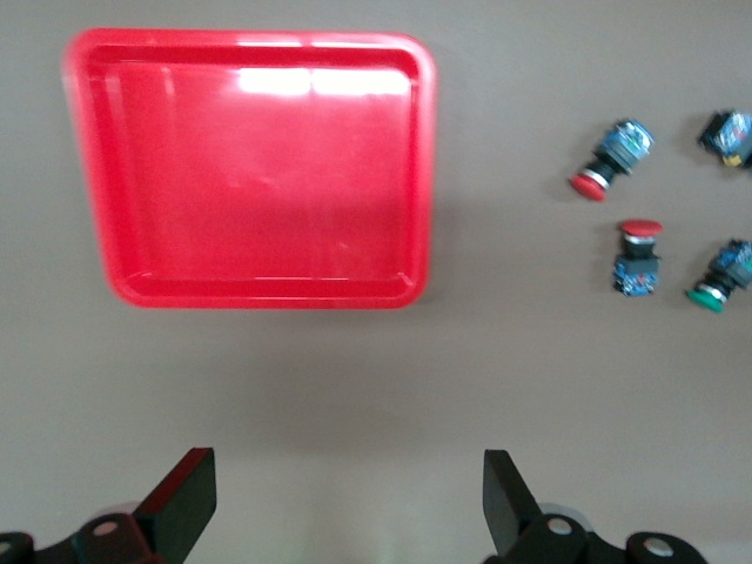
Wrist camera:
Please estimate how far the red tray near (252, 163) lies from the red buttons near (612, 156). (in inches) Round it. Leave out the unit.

14

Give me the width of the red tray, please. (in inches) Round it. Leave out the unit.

13

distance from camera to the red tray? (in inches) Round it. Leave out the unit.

18

